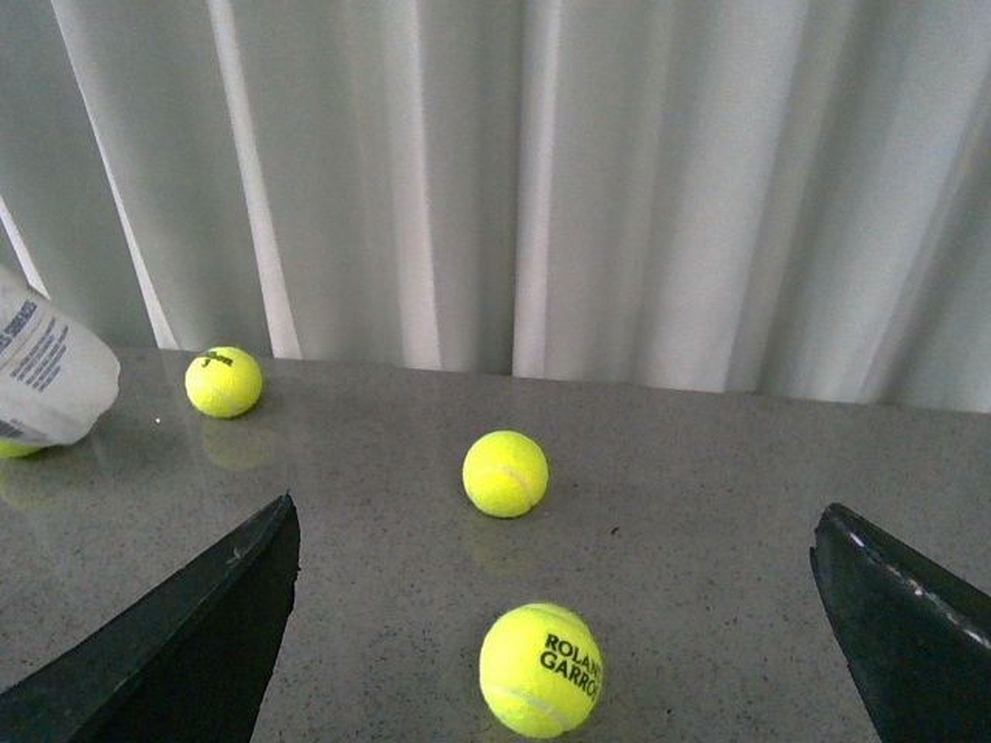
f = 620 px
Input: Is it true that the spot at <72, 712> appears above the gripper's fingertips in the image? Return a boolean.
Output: false
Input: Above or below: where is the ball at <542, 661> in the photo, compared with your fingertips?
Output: below
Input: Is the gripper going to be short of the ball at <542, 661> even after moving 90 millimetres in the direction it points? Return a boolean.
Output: true
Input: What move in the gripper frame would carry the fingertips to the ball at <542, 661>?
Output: 15 millimetres to the right, 205 millimetres down, 119 millimetres forward
